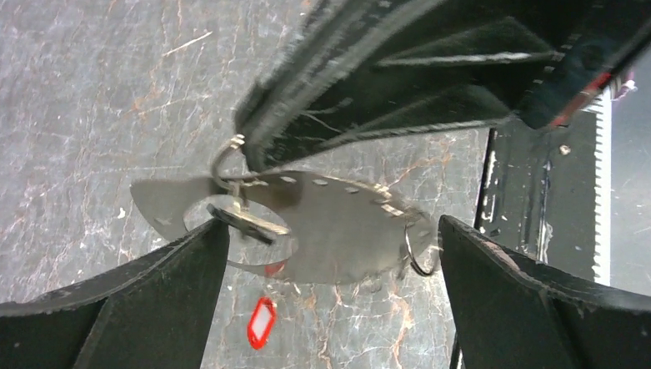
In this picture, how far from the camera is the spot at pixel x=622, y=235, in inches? 13.8
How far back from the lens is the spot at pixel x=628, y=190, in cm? 36.9
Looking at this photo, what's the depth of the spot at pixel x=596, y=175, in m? 0.377
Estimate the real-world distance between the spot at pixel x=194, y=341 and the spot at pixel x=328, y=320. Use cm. 23.3
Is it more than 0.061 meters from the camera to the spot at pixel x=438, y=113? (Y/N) Y
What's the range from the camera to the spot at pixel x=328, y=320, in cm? 33.1
